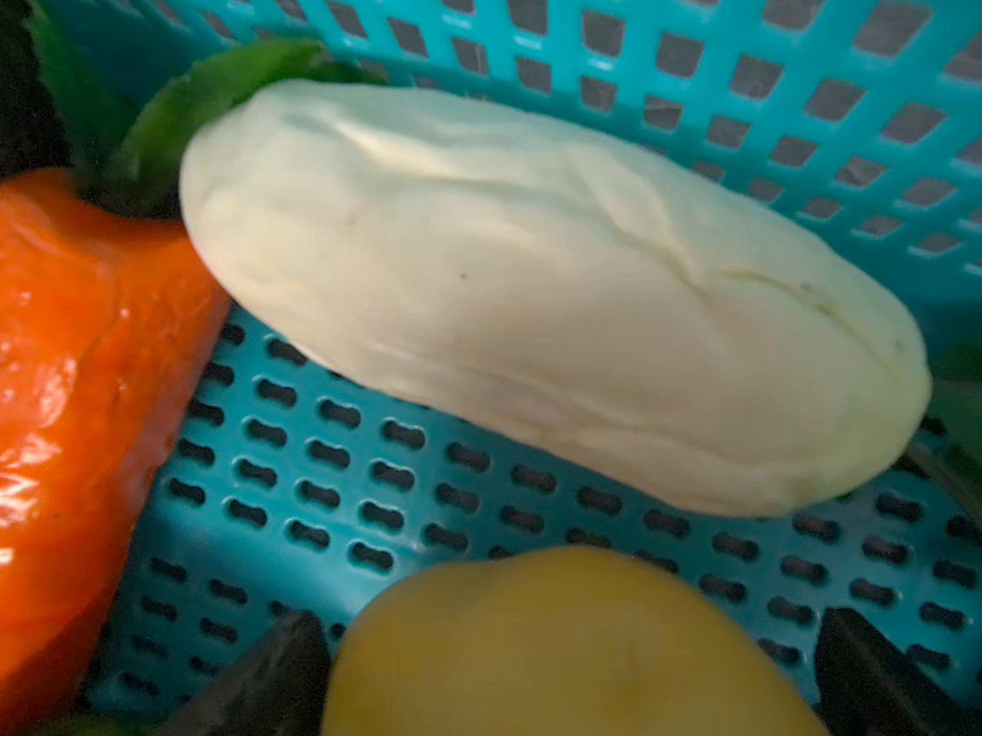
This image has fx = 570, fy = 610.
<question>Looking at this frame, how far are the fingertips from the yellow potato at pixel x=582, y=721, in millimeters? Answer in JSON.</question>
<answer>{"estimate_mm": 27}</answer>
